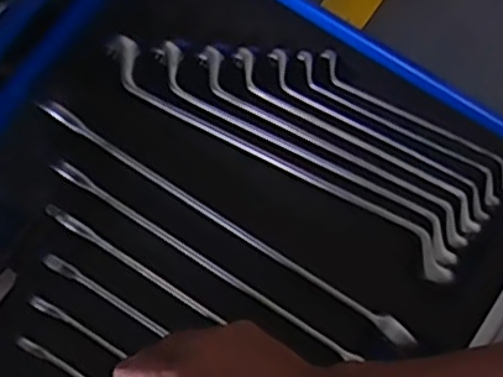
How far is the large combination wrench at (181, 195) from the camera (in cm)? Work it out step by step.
Opposite edges: (41, 106), (417, 347)
True span across the line of sight ≈ 32.6 cm
Span in the image = √((417 − 41)² + (347 − 106)²) = 447 px
Focal length ≈ 690 px
Depth = focal length × true span / span in the image = 690 × 32.6 / 447 = 50.3 cm
